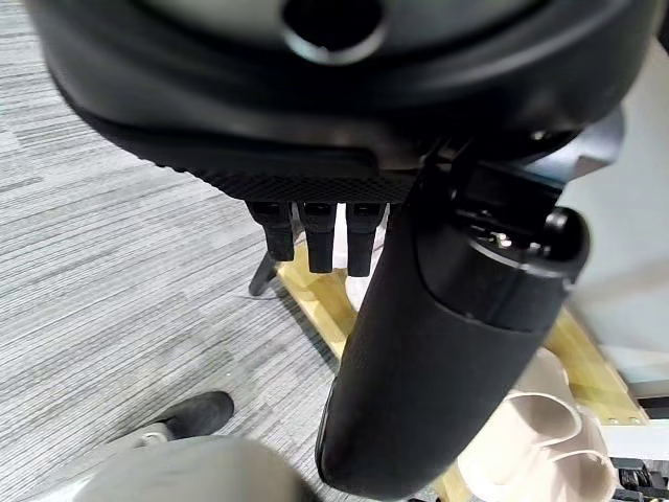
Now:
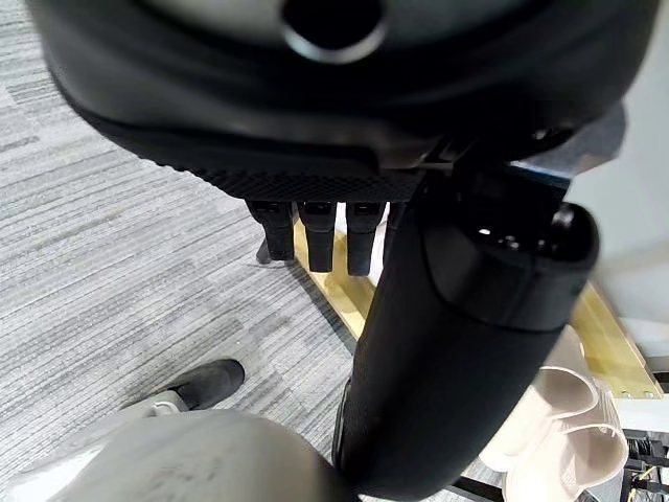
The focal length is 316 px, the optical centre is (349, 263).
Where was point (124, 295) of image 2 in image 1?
[117, 328]
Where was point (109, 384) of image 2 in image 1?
[97, 417]
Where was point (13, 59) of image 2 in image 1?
[21, 106]
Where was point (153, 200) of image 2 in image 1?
[149, 236]
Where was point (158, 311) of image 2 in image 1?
[149, 343]
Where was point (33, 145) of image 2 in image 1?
[36, 185]
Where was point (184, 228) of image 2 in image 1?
[178, 262]
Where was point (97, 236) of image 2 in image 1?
[93, 271]
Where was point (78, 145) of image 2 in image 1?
[80, 185]
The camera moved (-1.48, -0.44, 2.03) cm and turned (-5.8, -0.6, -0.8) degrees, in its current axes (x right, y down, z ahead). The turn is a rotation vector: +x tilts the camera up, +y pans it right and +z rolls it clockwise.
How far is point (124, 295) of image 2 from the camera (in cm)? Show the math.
Match in image 1: (117, 328)
Lens distortion: small
With the camera's turn undone = (117, 328) rotated by (5.8, 0.6, 0.8) degrees = (125, 292)
Parallax in y = 292 - 295 = -3 px, too small to triangulate
Depth ≈ 52.0 cm
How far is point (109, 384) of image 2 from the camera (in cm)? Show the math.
Match in image 1: (97, 417)
Lens distortion: small
With the camera's turn undone = (97, 417) rotated by (5.8, 0.6, 0.8) degrees = (111, 375)
Parallax in y = 375 - 384 = -9 px, too small to triangulate
Depth ≈ 48.9 cm
